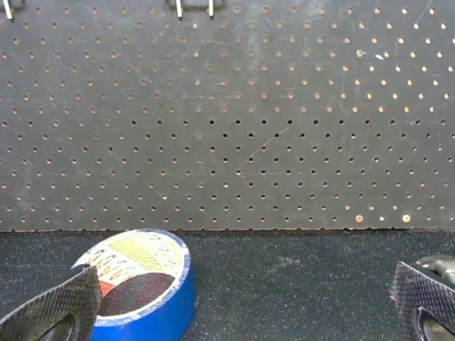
Input: Which should a helper touch first if told to work through the objects from left to right in this photo, the blue tape roll seen at column 158, row 322 or the hammer seen at column 443, row 264?
Output: the blue tape roll
Input: Were the blue tape roll seen at column 158, row 322 and the hammer seen at column 443, row 264 swapped, would the camera then see the hammer seen at column 443, row 264 to the right or left of the blue tape roll seen at column 158, row 322?
Output: left
Input: Which side should I shove the pegboard seen at column 296, row 114 from, right or left, so it slides out of the frame across the more distant side edge?
Output: right
